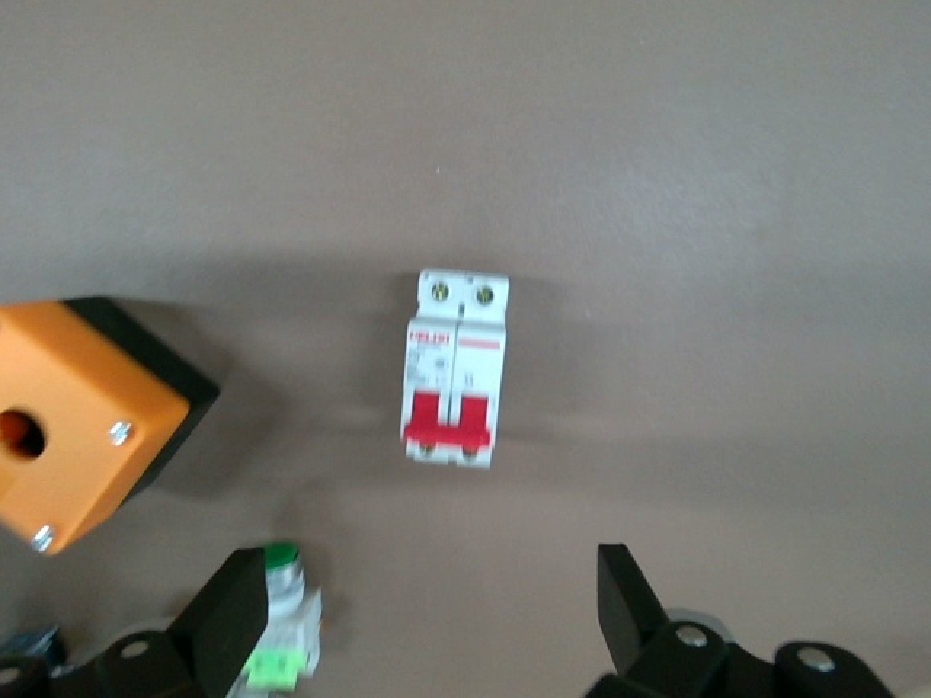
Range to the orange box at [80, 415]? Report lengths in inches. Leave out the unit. 8.4
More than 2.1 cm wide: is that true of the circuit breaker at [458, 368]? yes
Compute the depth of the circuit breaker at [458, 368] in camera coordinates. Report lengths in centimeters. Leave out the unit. 20.5
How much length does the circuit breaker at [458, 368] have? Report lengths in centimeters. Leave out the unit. 7.5
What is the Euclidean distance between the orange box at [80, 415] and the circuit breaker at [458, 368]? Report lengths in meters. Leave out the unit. 0.146
